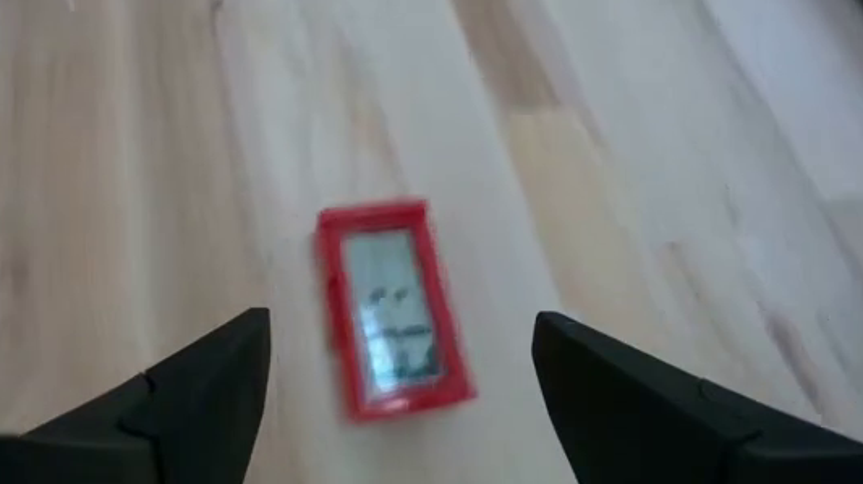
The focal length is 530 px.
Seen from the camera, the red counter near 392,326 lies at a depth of 15.3 cm.
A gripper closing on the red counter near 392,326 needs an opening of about 3.5 cm.
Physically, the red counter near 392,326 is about 6.2 cm in length.
